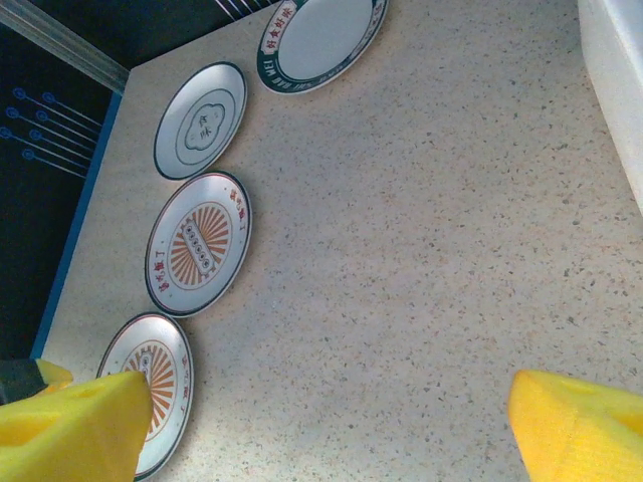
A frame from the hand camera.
I need to know if pixel (x=555, y=57) is closer than 0.14 m to the camera.
Answer:
no
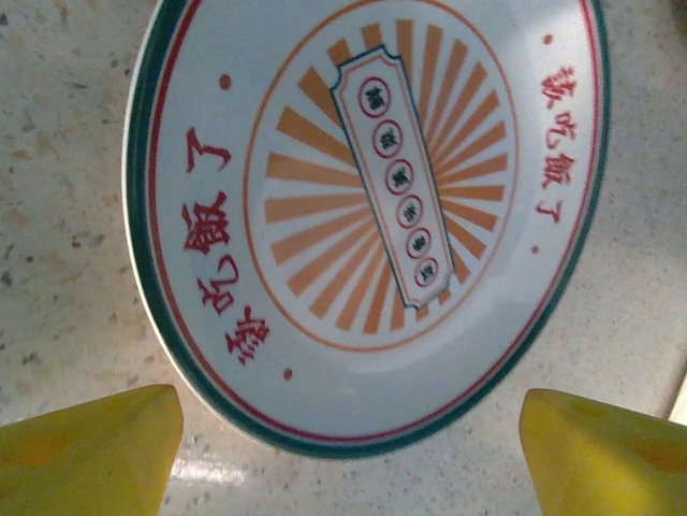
I need to know if pixel (x=274, y=230) is closer than 0.06 m to the camera.
Answer:
no
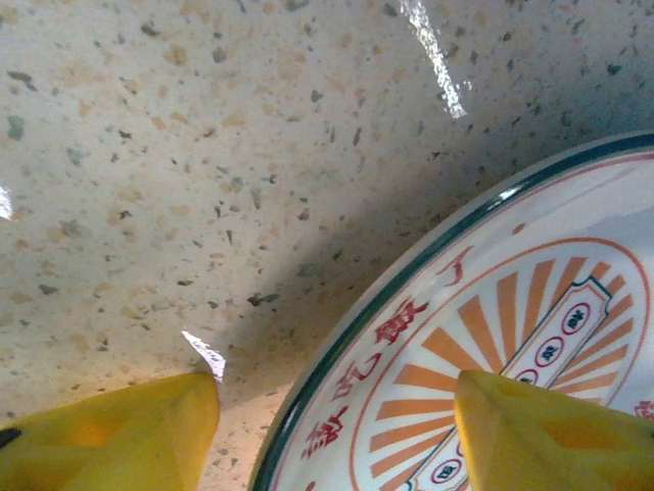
I need to know if pixel (x=360, y=184) is closer than 0.16 m to the camera.
Answer:
yes
